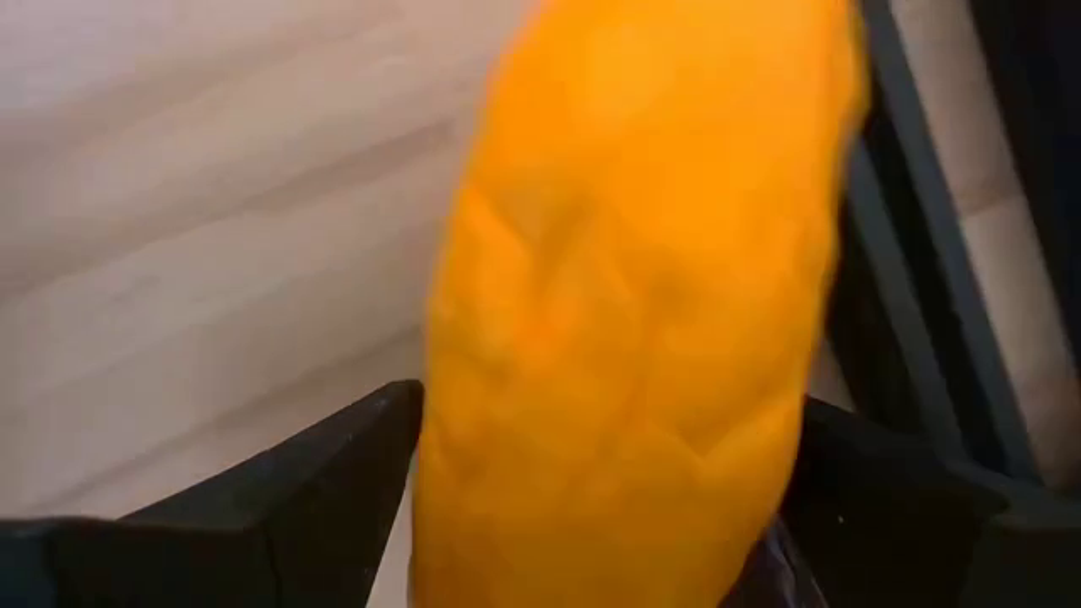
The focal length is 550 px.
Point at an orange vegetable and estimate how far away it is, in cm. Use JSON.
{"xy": [634, 304], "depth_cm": 6.9}
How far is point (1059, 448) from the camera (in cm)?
12.5
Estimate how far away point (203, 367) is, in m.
0.108
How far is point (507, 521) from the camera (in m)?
0.075
